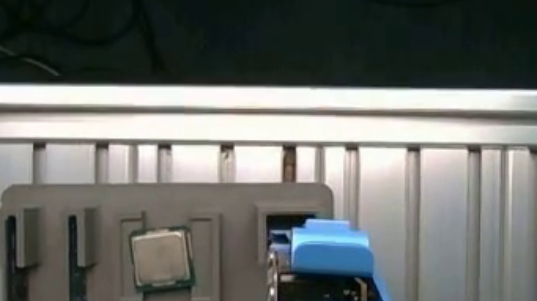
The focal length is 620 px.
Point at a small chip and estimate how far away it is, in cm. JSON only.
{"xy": [161, 249], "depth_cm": 37.8}
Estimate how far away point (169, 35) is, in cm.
123.8
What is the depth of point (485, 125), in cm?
40.3
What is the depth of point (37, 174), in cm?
39.8
